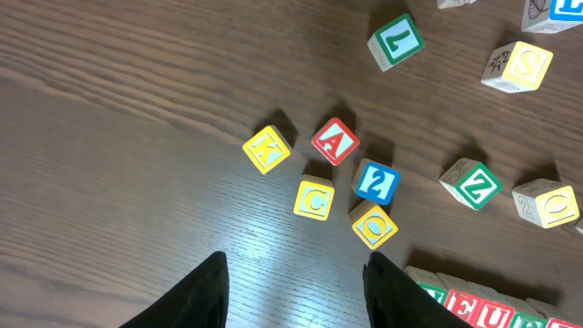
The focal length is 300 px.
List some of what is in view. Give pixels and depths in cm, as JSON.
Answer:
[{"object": "block", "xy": [336, 140], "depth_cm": 24.3}]

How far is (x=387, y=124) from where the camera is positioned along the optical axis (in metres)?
0.268

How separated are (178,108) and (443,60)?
0.242 metres

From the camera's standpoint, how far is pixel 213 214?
28.9cm

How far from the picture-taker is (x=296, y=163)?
27.8 centimetres

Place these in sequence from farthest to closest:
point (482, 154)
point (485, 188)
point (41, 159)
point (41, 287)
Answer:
1. point (41, 287)
2. point (41, 159)
3. point (482, 154)
4. point (485, 188)

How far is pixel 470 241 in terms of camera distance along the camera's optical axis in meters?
0.281

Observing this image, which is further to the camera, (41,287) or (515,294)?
(41,287)

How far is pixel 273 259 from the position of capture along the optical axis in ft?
0.962

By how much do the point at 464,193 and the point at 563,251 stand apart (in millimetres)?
132

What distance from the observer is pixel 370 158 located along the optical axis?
0.274 meters

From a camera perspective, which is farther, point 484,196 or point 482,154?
point 482,154

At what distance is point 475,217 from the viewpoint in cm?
27.7

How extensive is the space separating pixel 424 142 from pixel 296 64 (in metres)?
0.136

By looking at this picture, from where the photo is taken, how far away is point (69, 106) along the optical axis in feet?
0.920

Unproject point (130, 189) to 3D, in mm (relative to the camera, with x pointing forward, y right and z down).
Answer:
(290, -160, 25)

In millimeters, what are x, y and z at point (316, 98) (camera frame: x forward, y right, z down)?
(268, 21, -59)

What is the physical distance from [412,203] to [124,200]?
28.0cm
